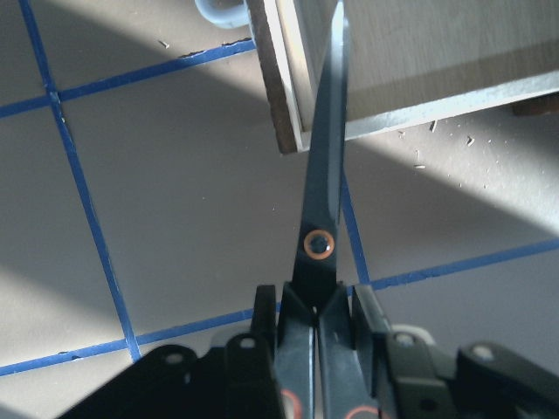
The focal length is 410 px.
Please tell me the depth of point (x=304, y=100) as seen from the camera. ~8.8 inches
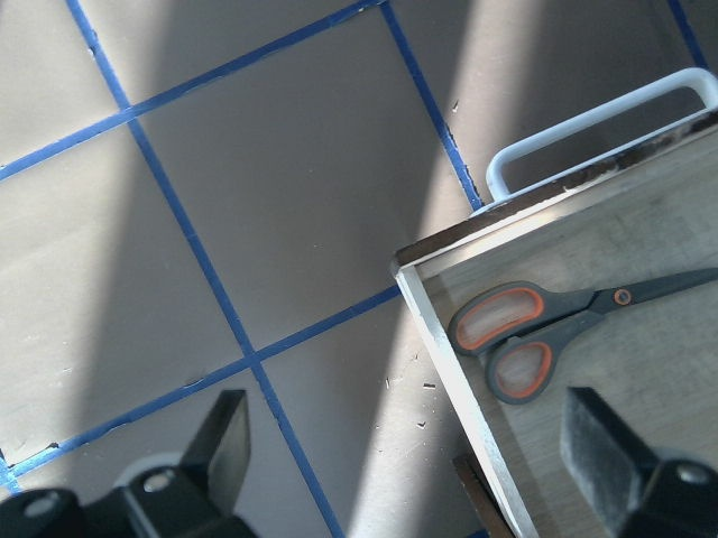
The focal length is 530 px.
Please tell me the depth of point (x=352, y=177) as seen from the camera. ~17.6 inches
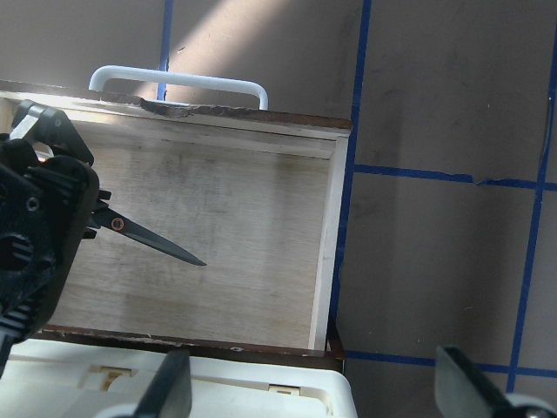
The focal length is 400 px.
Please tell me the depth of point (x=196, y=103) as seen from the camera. ~19.6 inches
